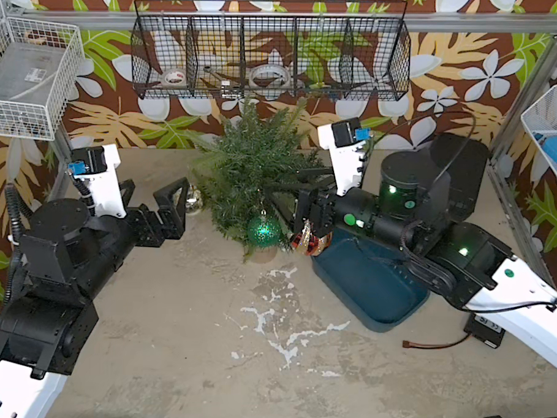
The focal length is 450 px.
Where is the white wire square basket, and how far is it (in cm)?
(18, 76), 87.5 cm
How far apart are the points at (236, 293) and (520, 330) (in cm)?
61.1
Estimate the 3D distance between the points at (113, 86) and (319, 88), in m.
0.507
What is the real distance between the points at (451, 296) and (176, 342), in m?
0.587
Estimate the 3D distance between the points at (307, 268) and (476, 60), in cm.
62.6
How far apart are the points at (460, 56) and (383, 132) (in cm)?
26.0
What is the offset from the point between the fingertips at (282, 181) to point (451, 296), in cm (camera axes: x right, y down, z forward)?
17.9, 13.2, -15.0
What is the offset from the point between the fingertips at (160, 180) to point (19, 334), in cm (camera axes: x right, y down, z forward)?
-9.5, 16.1, -20.1
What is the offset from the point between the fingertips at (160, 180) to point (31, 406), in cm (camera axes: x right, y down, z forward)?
-7.0, 22.0, -22.7
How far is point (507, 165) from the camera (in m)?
1.237
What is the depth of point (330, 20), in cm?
93.6
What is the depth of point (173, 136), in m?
1.241
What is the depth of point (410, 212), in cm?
49.0
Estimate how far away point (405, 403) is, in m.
0.839
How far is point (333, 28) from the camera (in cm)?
95.2
